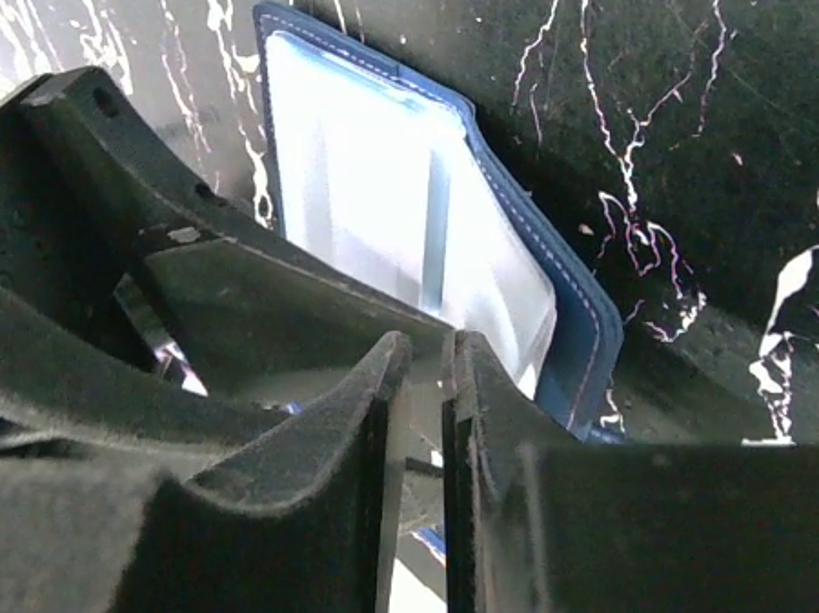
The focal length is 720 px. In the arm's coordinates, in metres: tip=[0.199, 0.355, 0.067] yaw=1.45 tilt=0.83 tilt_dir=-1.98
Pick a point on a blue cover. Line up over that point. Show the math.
Blue cover: pixel (586, 335)
Going straight down, the gripper lands at: (547, 261)
Offset right in the picture ~ 0.014 m
Offset up in the picture ~ -0.015 m
Picture right, in the arm's axes = (cos(yaw), sin(yaw)) = (cos(1.45), sin(1.45)) = (0.121, 0.993)
Picture up, in the arm's axes = (-sin(yaw), cos(yaw)) = (-0.993, 0.121)
Move = offset right * picture right + offset up * picture up = 0.014 * (0.121, 0.993) + (-0.015) * (-0.993, 0.121) = (0.017, 0.012) m
Target = tip + move = (0.199, 0.355) + (0.017, 0.012) = (0.216, 0.367) m
Distance to move = sqrt(0.017**2 + 0.012**2) = 0.021 m
Lined up before the move (within 0.02 m)? 0.021 >= 0.02, so no
